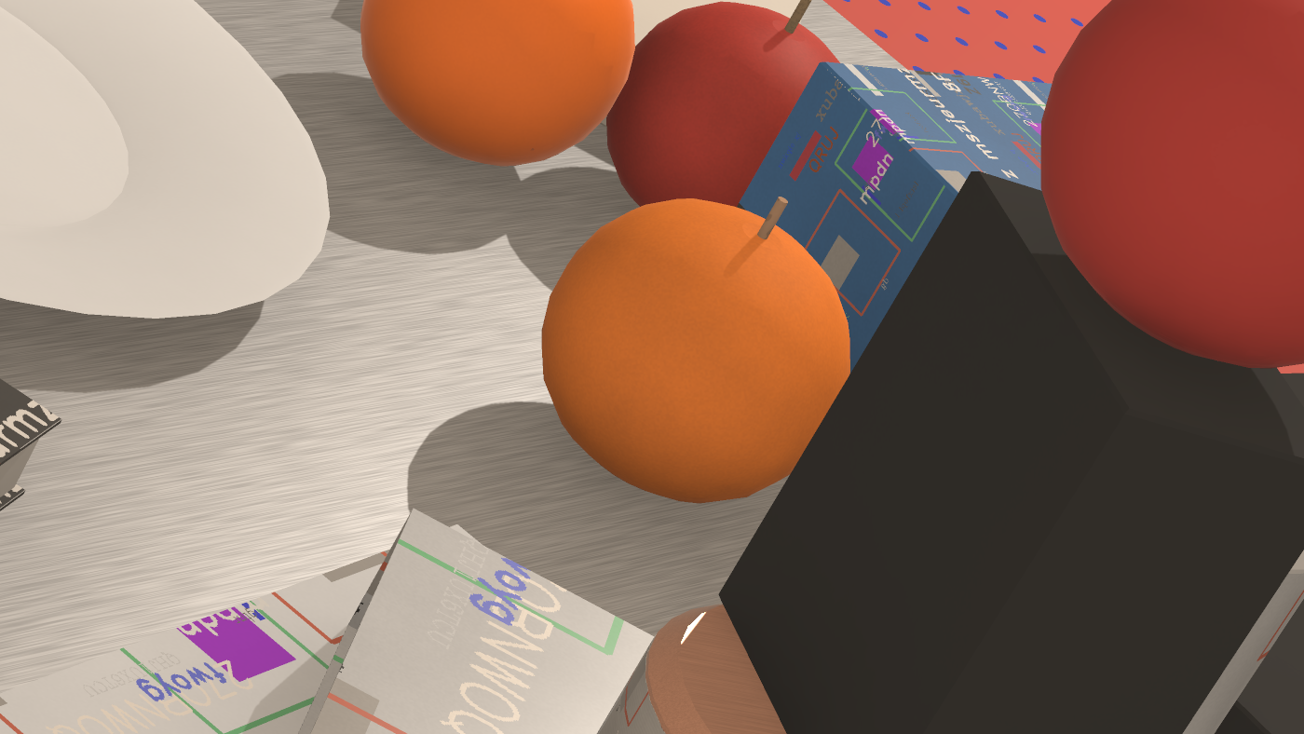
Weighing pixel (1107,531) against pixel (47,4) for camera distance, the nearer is pixel (1107,531).
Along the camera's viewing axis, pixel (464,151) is 118.0 cm out.
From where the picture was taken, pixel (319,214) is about 109.9 cm away.
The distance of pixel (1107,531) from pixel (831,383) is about 31.7 cm.
